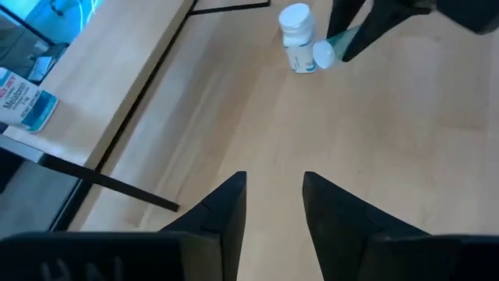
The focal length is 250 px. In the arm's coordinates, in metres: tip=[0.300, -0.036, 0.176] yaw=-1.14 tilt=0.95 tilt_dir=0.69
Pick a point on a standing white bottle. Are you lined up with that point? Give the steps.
Standing white bottle: at (296, 35)
Going straight down, the gripper lands at: (323, 252)
Gap right in the image ≈ 0.011 m (as if seen from straight overhead; perspective puts the point's pixel left of the landing spot)
Gap up in the image ≈ 0.239 m
Image right, in the arm's axes = (cos(yaw), sin(yaw)) = (cos(-1.14), sin(-1.14)) = (0.418, -0.909)
Image up, in the arm's axes = (-sin(yaw), cos(yaw)) = (0.909, 0.418)
Move = gap right · image right + gap up · image up = 0.011 · (0.418, -0.909) + 0.239 · (0.909, 0.418) = (0.222, 0.090) m
New position = tip + move = (0.300, -0.036) + (0.222, 0.090) = (0.522, 0.054) m
Distance to move = √(0.222² + 0.090²) = 0.240 m
Lined up (within 0.02 m)? 0.240 ≥ 0.02, so no
